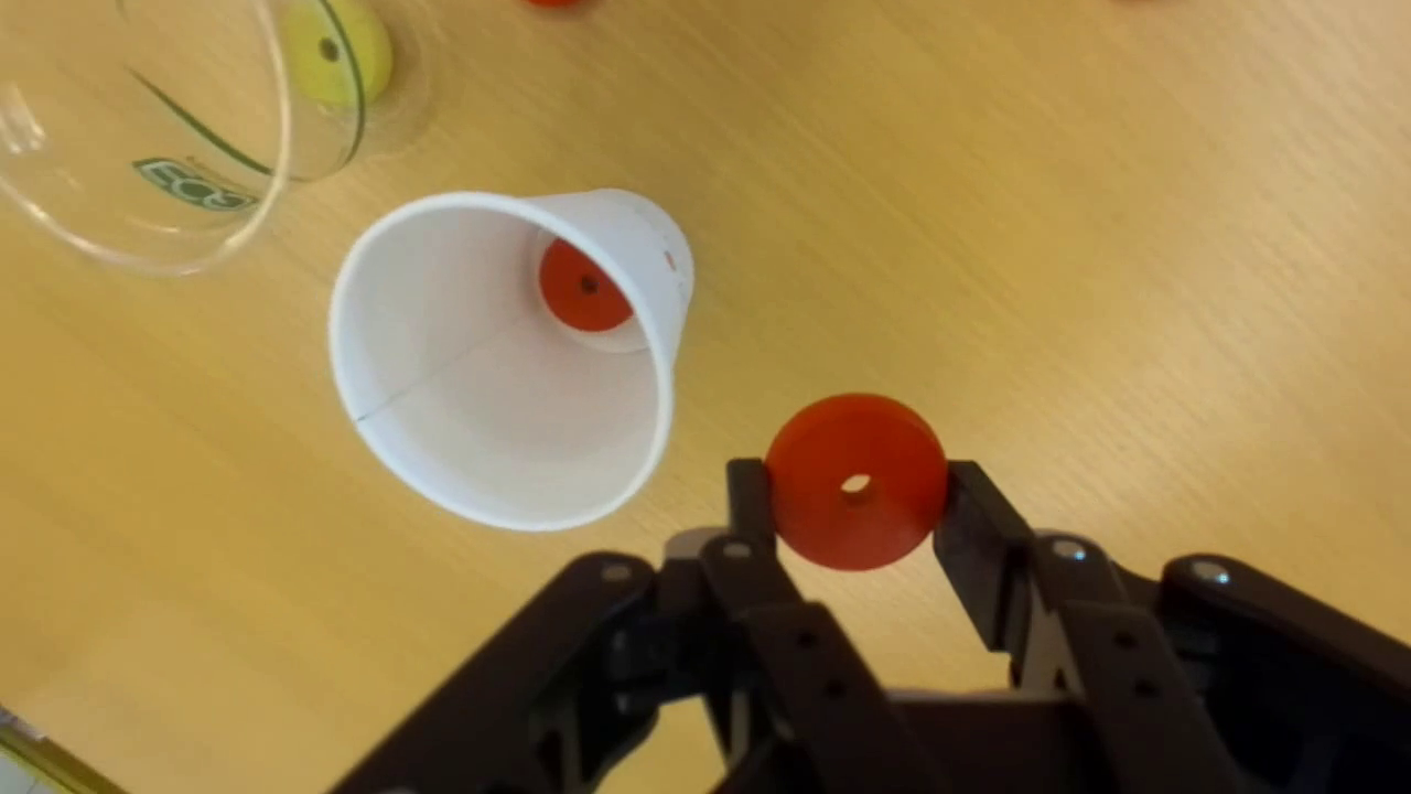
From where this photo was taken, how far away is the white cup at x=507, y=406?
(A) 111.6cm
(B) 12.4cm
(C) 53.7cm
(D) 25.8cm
(D)
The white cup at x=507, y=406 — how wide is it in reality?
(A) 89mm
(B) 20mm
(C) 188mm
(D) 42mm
(A)
